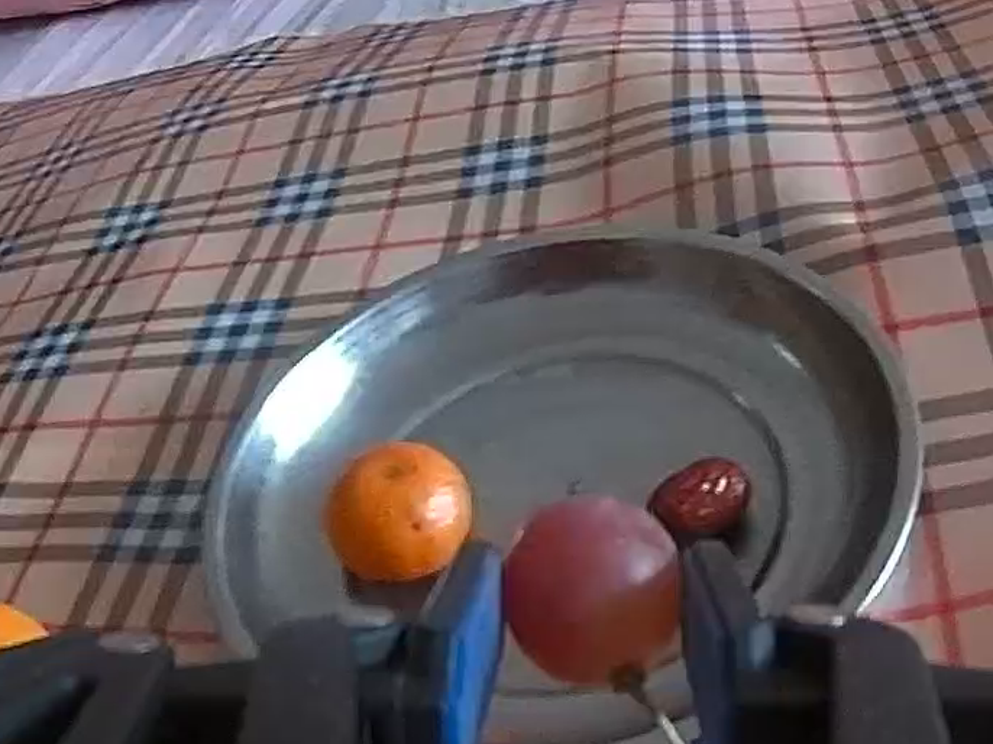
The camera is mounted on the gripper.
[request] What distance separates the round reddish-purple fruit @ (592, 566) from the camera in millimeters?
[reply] 131
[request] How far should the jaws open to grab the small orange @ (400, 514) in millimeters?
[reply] 42
